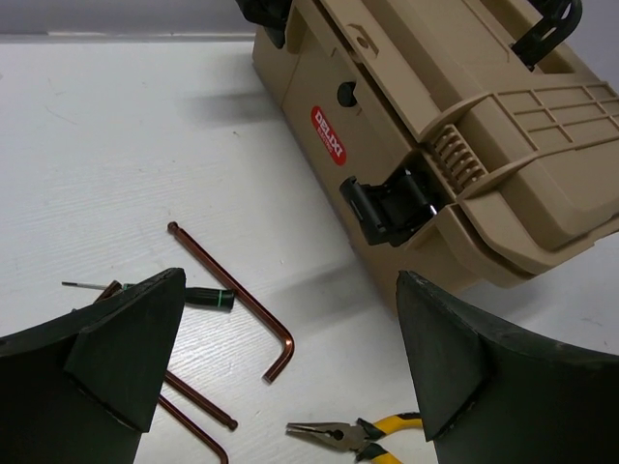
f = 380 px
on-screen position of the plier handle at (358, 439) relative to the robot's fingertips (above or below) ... below
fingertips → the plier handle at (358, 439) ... 25 centimetres
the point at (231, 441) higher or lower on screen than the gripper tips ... lower
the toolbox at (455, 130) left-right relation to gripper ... right
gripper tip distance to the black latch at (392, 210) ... 16 centimetres
